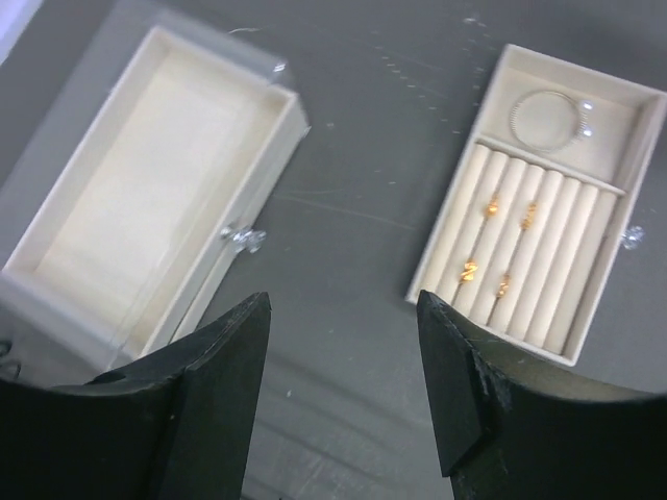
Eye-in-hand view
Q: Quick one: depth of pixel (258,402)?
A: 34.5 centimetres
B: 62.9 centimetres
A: A
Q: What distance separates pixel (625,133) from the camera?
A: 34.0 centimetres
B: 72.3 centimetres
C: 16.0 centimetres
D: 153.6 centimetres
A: A
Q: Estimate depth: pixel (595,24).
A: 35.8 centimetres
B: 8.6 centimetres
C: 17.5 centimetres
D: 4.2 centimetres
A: A
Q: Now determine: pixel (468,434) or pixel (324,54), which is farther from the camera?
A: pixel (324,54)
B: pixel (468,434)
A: A
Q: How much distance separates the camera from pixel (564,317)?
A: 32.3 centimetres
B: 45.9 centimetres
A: A
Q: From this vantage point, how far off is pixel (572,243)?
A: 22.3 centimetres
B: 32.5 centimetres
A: B
